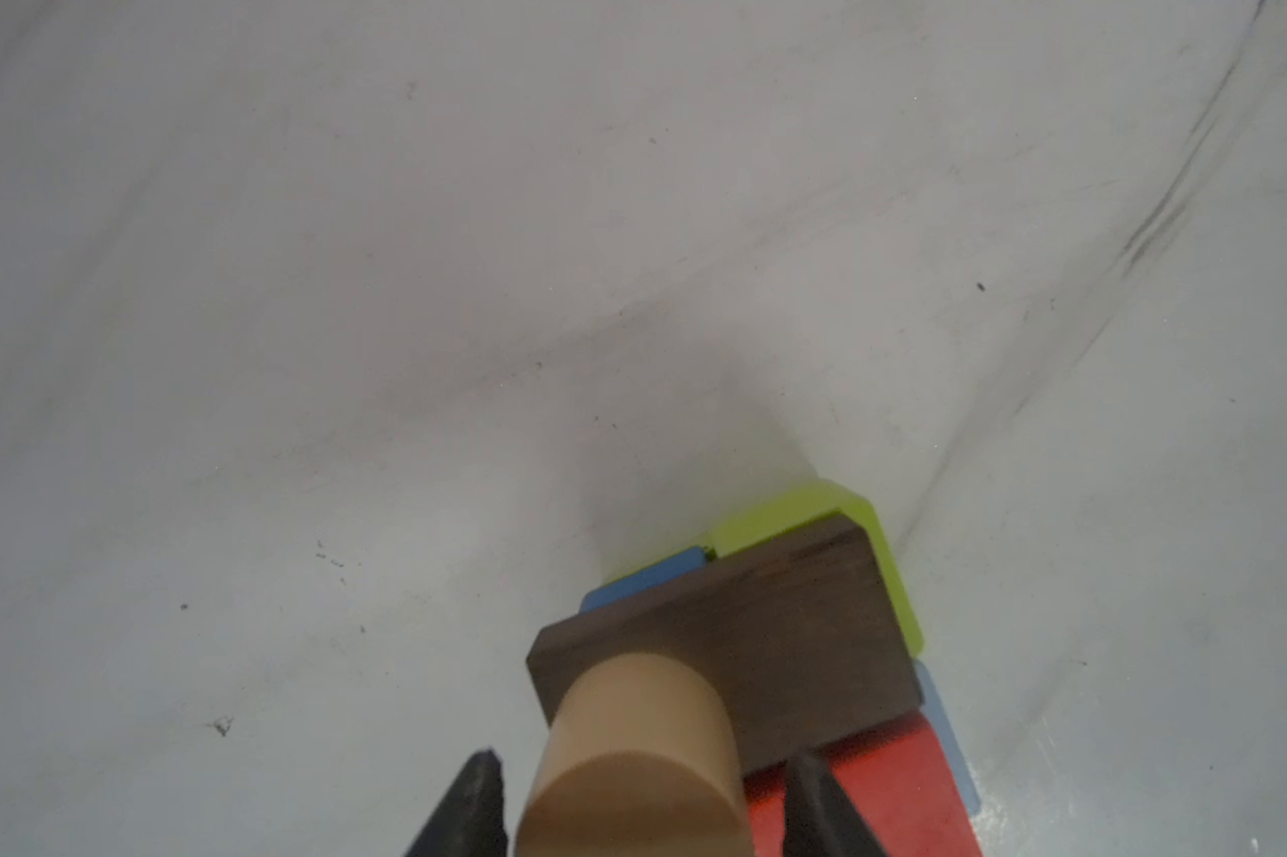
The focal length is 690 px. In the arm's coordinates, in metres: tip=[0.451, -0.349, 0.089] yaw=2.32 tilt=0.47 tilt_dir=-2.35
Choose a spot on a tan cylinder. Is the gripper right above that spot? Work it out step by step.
Tan cylinder: pixel (631, 842)
Going straight down, the gripper lands at: (640, 799)
Error right in the picture ≈ -0.001 m
Error up in the picture ≈ 0.002 m
Picture right, in the arm's axes = (cos(yaw), sin(yaw)) = (cos(2.32), sin(2.32)) = (-0.681, 0.732)
Picture up, in the arm's axes = (-sin(yaw), cos(yaw)) = (-0.732, -0.681)
Move = error right * picture right + error up * picture up = -0.001 * (-0.681, 0.732) + 0.002 * (-0.732, -0.681) = (-0.001, -0.002) m
Goal = tip + move = (0.451, -0.349) + (-0.001, -0.002) = (0.450, -0.351) m
Distance to move = sqrt((-0.001)^2 + (-0.002)^2) = 0.002 m
Lined up (within 0.02 m)? 0.002 < 0.02, so yes
